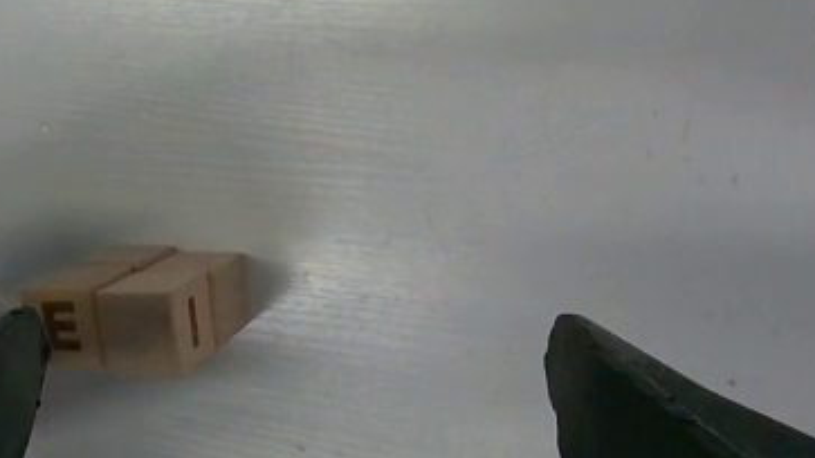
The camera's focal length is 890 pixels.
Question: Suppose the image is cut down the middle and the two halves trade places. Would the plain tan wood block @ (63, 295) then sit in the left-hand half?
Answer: no

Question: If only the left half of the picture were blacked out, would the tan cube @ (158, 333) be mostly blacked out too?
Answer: yes

